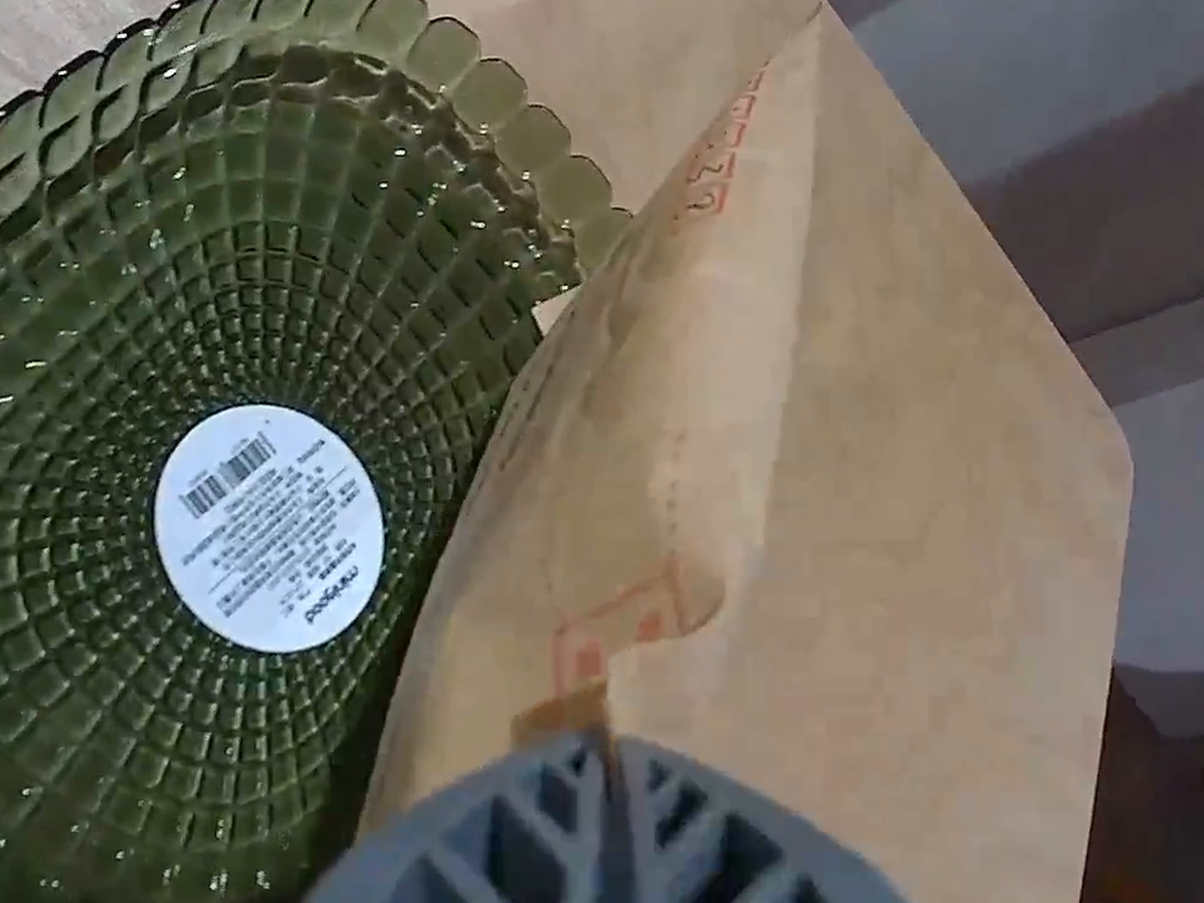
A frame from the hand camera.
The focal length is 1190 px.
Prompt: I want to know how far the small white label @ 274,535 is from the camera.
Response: Somewhere near 210 millimeters.

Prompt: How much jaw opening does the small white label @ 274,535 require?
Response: Probably around 41 millimeters.

